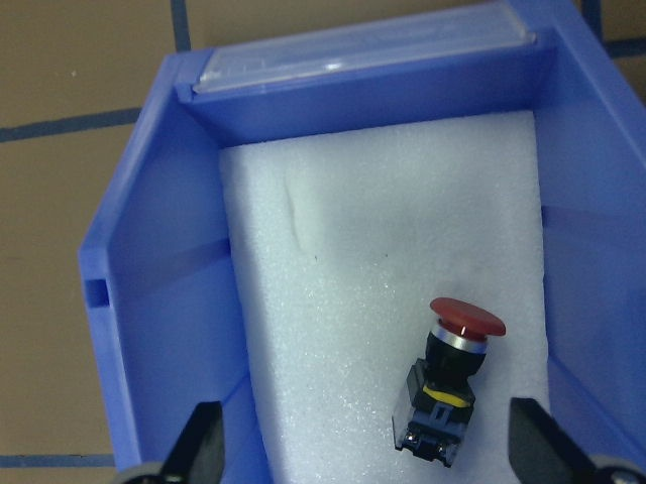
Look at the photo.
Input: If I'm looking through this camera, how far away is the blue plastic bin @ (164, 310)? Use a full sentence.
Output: Measured from the camera, the blue plastic bin @ (164, 310) is 8.2 inches away.
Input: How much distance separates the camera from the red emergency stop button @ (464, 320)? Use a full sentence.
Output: The depth at the red emergency stop button @ (464, 320) is 9.0 inches.
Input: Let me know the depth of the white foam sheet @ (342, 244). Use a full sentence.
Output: Seen from the camera, the white foam sheet @ (342, 244) lies at a depth of 10.8 inches.
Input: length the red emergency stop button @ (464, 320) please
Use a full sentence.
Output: Tip to tip, the red emergency stop button @ (464, 320) measures about 1.5 inches.
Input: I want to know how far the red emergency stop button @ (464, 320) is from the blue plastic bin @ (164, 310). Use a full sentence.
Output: A straight line from the red emergency stop button @ (464, 320) to the blue plastic bin @ (164, 310) would be 5.6 inches long.
